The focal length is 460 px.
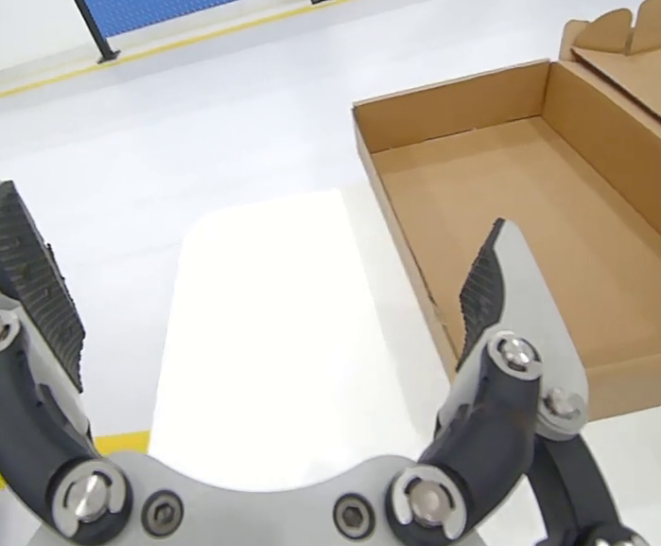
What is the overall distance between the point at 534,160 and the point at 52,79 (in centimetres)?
275.2

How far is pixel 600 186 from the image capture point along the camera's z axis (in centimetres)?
42.9

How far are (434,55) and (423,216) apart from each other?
66.06 inches

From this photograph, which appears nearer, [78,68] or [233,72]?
[233,72]

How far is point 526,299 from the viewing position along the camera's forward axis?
10.5 centimetres

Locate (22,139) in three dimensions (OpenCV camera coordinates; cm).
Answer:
(-149.5, -62.8, 192.3)

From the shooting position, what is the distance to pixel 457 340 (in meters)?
0.356

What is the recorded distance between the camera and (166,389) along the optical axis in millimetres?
358

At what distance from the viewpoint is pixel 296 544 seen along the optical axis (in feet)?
0.210

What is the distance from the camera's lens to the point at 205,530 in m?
0.064

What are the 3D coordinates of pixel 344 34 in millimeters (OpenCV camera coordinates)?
(85, -1139, 2077)

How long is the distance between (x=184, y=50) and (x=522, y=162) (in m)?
2.297

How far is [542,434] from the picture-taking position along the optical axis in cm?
9.3

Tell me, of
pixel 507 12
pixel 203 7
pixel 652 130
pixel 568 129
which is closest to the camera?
pixel 652 130

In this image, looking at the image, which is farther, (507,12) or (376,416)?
(507,12)

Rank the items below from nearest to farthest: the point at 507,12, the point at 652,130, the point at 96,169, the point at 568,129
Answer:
the point at 652,130 < the point at 568,129 < the point at 96,169 < the point at 507,12

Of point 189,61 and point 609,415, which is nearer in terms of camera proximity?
point 609,415

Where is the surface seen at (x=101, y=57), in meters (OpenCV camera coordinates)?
(-1.327, -1.249, 2.326)

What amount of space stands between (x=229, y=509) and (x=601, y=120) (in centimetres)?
46.5

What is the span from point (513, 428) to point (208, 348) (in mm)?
324

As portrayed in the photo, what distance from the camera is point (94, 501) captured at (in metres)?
0.062

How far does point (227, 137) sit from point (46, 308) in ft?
5.671

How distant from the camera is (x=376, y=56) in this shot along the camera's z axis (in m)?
1.901
